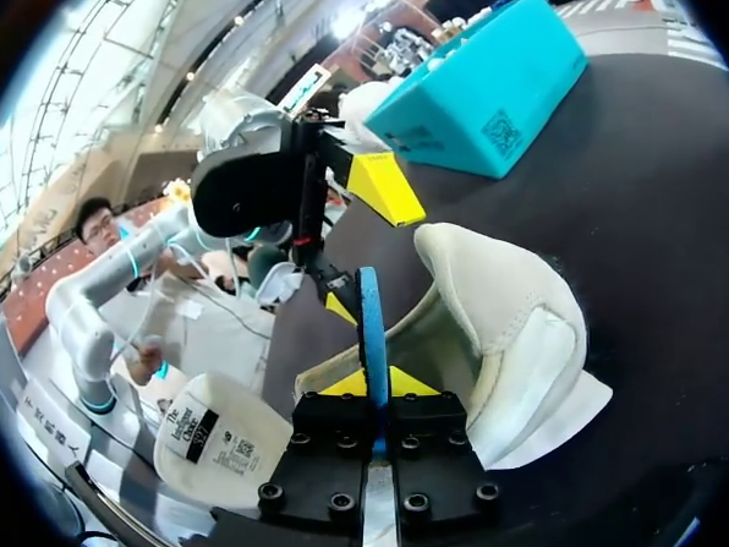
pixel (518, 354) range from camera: 0.065 m
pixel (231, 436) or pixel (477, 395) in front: pixel (477, 395)
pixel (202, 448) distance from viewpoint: 0.099 m
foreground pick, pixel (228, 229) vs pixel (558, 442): pixel (558, 442)
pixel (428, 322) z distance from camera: 0.124 m
